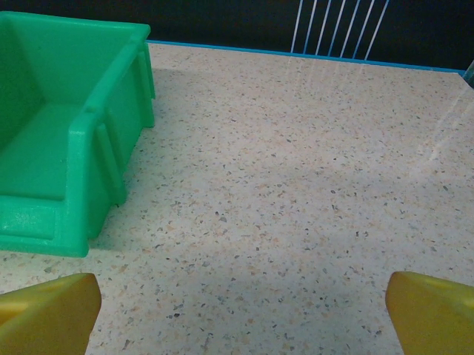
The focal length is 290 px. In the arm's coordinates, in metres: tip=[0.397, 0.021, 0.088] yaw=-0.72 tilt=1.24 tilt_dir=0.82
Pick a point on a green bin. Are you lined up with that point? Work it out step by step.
Green bin: pixel (78, 90)
Going straight down, the gripper lands at: (230, 353)
Offset right in the picture ~ -0.147 m
Offset up in the picture ~ 0.207 m
Picture right, in the arm's axes = (cos(yaw), sin(yaw)) = (cos(-0.72), sin(-0.72)) = (0.752, -0.659)
Picture up, in the arm's axes = (-sin(yaw), cos(yaw)) = (0.659, 0.752)
Move = offset right * picture right + offset up * picture up = -0.147 * (0.752, -0.659) + 0.207 * (0.659, 0.752) = (0.026, 0.253) m
New position = tip + move = (0.397, 0.021) + (0.026, 0.253) = (0.423, 0.274) m
Length of the move = sqrt(0.026**2 + 0.253**2) = 0.254 m
Lined up (within 0.02 m)? 0.254 >= 0.02, so no
